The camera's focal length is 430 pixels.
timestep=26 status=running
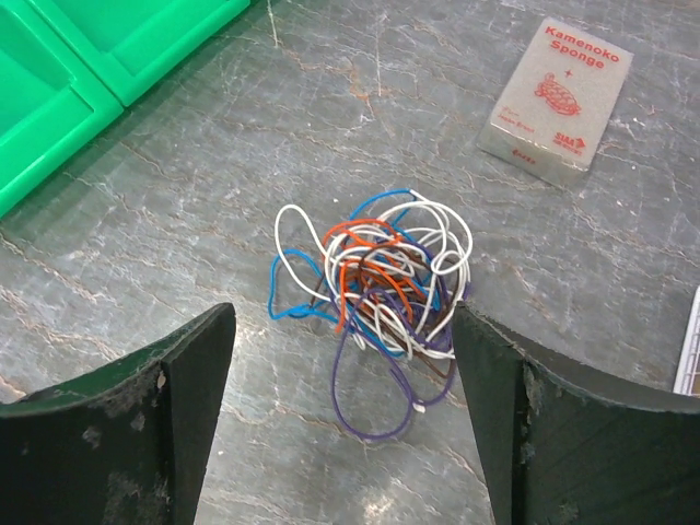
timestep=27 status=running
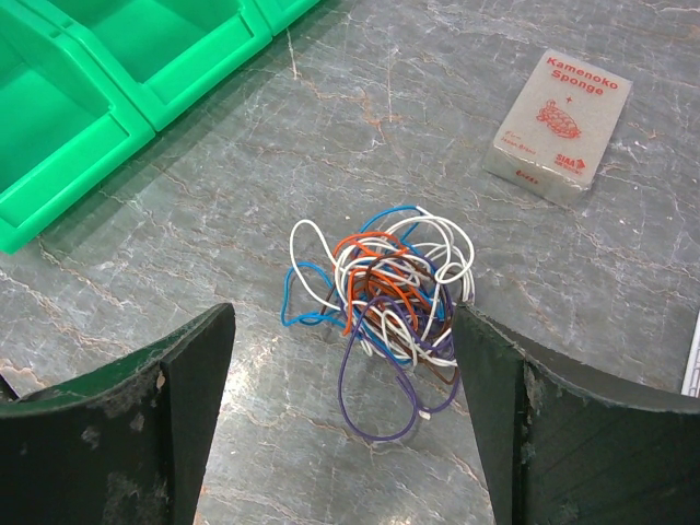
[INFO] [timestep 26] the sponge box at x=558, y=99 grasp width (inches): 2.7
